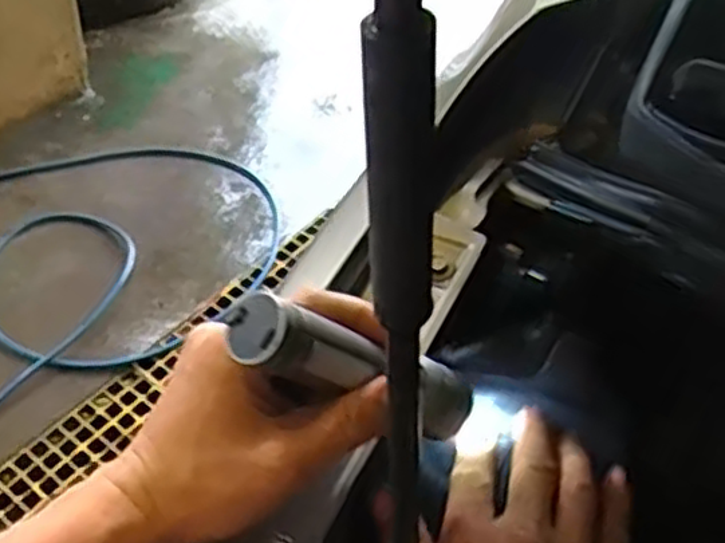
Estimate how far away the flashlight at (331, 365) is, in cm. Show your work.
Endpoints: (222, 316), (465, 418)
Physical size ≈ 11.6 cm
Size in pixels = sqrt((465 - 222)^2 + (418 - 316)^2) = 264 px
Focal length ≈ 880 px
Distance = focal length * physical size / size in pixels = 880 * 11.6 / 264 = 38.7 cm
